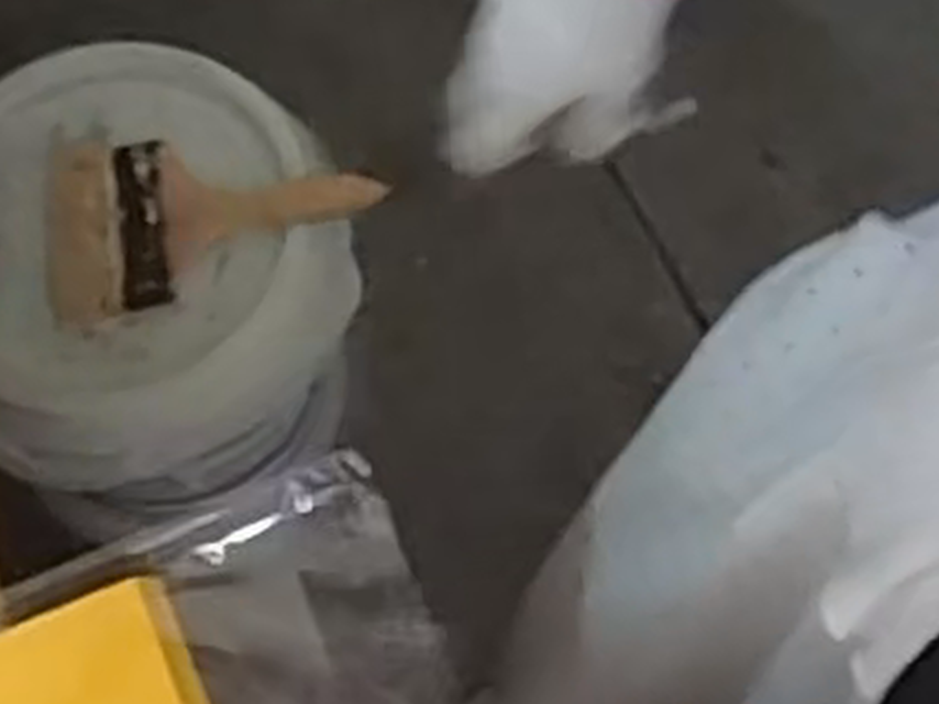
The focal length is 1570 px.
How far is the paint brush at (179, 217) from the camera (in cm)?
93.3
